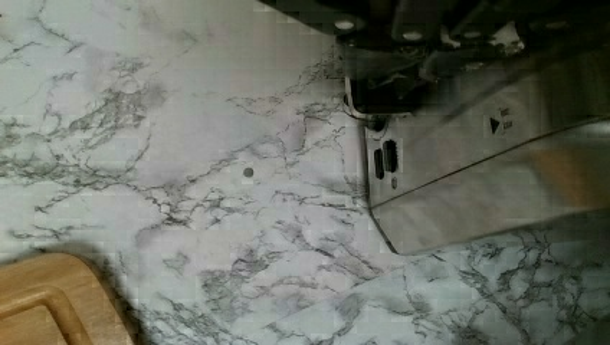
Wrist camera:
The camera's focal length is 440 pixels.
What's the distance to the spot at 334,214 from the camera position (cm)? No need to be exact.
27 centimeters

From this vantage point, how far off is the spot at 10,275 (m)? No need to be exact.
0.21 meters

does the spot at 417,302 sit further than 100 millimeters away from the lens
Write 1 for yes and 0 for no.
1

